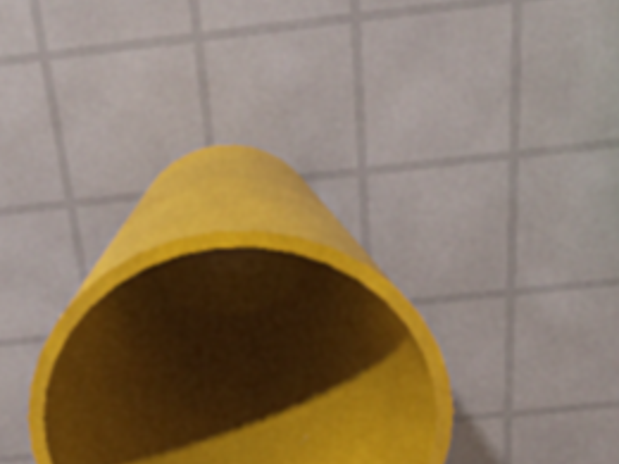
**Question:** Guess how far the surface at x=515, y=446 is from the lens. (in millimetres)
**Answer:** 311

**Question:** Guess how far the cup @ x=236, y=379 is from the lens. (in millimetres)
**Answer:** 250

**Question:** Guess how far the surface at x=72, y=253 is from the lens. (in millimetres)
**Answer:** 273

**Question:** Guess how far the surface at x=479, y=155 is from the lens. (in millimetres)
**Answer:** 277

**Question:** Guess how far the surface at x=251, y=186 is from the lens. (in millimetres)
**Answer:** 200

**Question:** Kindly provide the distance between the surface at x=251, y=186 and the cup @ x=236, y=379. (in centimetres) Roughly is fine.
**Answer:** 7

